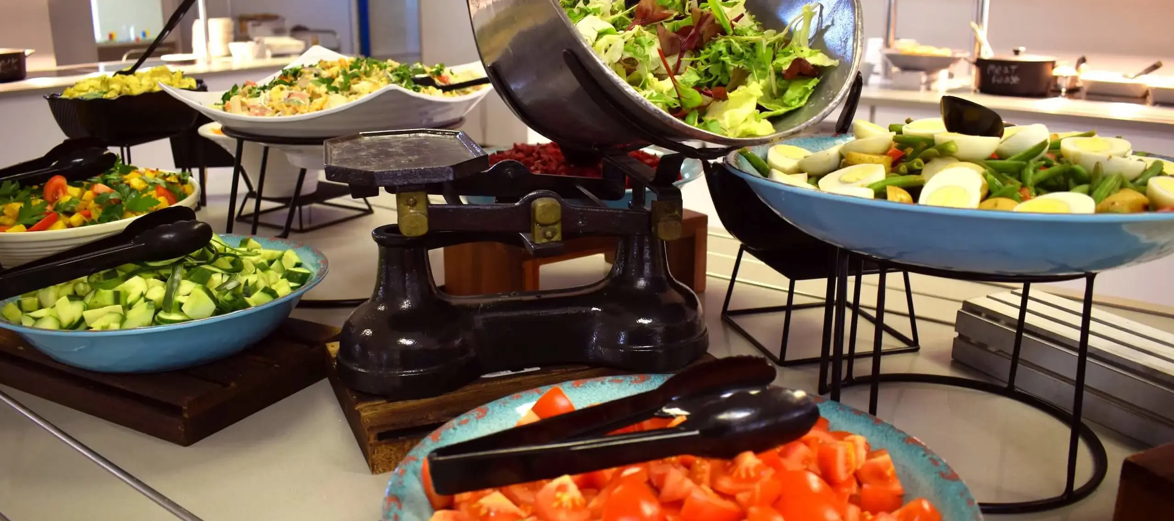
From the viewpoint of this shot, is the white wavy serving platter under 50 cm away?
A. No
B. Yes

A

Is distance camera to the black cast iron scale at x=534, y=222 smaller than 200 cm?
A. No
B. Yes

B

please estimate depth for the wooden block under scale at x=432, y=413
A. 59.8 cm
B. 41.0 cm
C. 87.1 cm
D. 28.1 cm

C

Which is the more faraway one, the black serving tongs at x=587, y=445 or the point at x=77, y=417?
A. the black serving tongs at x=587, y=445
B. the point at x=77, y=417

B

distance camera the point at x=537, y=342
A. 197.7 cm
B. 93.3 cm
C. 418.7 cm

B

Give me the depth of the point at x=844, y=30.
A. 94.8 cm
B. 52.9 cm

A

How far does the camera sit from the point at x=1138, y=424?
A. 89.9 cm
B. 287.1 cm
C. 132.4 cm
D. 195.0 cm

A

